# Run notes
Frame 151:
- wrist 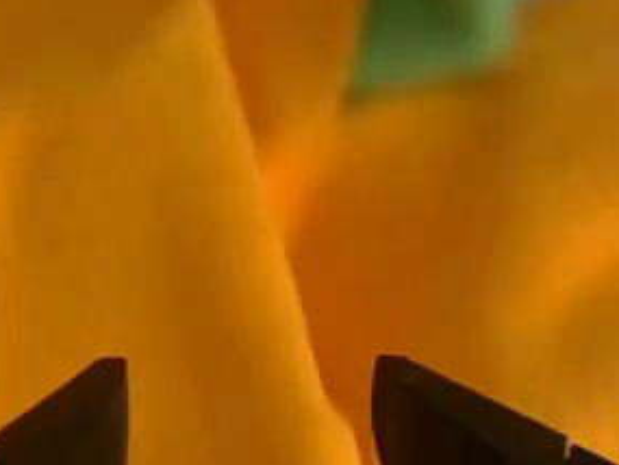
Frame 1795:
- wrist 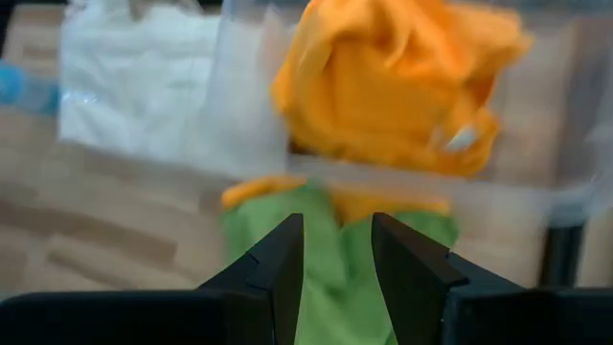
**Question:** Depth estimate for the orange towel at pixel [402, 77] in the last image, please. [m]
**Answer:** Around 0.202 m

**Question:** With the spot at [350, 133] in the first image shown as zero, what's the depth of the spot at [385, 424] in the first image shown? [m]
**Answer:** Around -0.080 m

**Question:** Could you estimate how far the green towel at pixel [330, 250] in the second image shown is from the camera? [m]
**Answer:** Around 0.277 m

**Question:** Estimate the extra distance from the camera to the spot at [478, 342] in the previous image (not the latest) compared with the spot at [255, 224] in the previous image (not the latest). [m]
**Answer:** Around 0.024 m

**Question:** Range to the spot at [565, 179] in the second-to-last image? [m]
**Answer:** Around 0.179 m

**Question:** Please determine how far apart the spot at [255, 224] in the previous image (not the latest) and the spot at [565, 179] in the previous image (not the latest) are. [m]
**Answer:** Around 0.076 m

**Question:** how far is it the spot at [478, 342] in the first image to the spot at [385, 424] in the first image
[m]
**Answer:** Around 0.083 m

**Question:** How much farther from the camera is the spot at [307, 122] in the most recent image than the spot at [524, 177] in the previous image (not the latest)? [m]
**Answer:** 0.067 m

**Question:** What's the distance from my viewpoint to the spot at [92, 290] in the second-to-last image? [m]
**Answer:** Around 0.151 m

